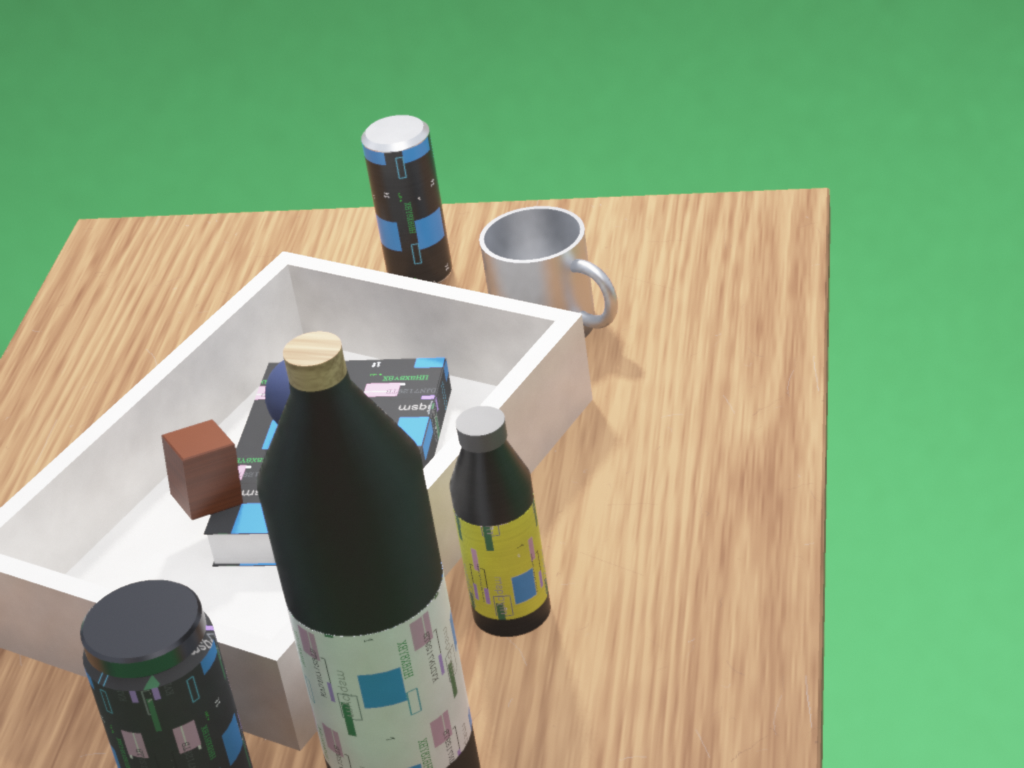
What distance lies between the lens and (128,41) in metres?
4.307

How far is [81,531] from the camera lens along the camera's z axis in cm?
143.2

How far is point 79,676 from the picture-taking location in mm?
1344

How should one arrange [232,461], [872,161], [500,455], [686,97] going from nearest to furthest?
[500,455], [232,461], [872,161], [686,97]

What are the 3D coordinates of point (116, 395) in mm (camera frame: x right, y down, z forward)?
(-303, 9, 1601)

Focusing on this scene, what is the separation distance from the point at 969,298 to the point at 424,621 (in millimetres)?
2197

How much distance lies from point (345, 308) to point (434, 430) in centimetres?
14.8

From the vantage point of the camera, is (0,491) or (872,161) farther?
(872,161)

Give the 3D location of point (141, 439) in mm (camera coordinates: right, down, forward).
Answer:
(-261, 39, 1469)

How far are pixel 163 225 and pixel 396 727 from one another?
2.527ft

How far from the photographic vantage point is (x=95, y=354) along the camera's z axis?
165.2 centimetres

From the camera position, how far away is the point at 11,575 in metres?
1.317

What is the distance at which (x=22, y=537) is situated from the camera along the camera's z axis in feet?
4.528

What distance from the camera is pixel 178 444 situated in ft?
4.574

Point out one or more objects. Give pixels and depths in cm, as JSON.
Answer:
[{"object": "jar", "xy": [161, 679], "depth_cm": 114.6}, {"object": "can", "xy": [407, 198], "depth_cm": 161.4}]

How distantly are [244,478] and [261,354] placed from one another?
0.161 m

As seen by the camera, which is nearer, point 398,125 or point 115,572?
point 115,572

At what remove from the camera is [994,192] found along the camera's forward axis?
11.190 feet
